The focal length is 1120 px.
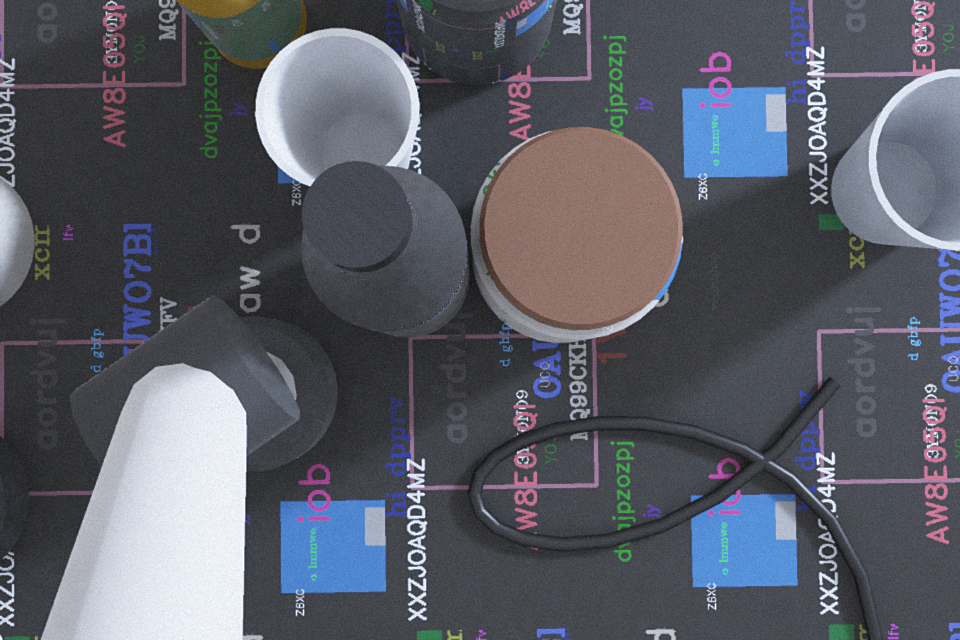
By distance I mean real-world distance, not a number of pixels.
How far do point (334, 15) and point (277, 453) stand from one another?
0.21 metres

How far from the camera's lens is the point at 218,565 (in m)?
0.25

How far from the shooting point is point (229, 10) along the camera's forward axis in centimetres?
45.8

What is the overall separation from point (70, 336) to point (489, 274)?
231 mm

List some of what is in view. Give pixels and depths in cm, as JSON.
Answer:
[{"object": "cup", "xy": [336, 104], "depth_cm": 52.3}, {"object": "bottle", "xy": [384, 248], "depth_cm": 31.2}]

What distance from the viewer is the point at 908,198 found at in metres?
0.54

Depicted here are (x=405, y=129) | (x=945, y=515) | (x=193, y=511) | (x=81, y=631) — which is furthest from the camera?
(x=945, y=515)

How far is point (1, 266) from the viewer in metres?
0.51

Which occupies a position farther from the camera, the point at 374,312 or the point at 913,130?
the point at 913,130

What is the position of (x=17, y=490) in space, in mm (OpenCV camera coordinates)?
(-217, 80, 523)

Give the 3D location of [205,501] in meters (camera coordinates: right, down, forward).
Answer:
(-0.067, 0.044, 0.274)

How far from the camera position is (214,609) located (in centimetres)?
22.8

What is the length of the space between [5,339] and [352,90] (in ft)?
0.69

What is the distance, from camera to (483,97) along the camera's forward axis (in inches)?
21.51

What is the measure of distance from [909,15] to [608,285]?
24.5cm

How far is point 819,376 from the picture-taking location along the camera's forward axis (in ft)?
1.78

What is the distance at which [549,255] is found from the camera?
42.5 centimetres

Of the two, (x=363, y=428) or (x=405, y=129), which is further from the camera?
(x=363, y=428)
